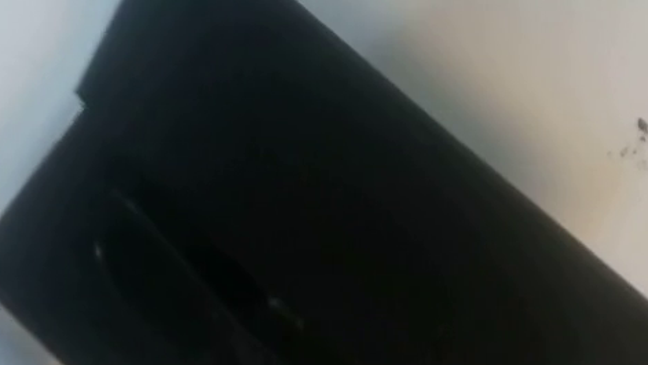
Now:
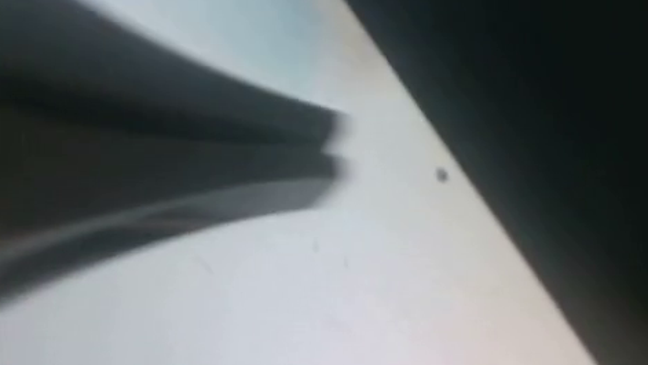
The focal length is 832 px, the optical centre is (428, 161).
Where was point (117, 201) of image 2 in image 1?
out of view
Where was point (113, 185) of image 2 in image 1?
out of view
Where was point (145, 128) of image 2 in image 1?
out of view
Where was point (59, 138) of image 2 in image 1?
out of view
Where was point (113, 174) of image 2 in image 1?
out of view
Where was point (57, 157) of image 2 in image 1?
out of view
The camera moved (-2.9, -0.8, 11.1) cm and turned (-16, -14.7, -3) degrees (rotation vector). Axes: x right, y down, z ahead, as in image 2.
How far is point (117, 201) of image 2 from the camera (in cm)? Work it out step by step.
Match in image 1: out of view, so can't triangulate
Depth ≈ 14.8 cm
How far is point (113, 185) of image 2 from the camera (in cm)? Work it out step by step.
Match in image 1: out of view, so can't triangulate
Depth ≈ 14.8 cm
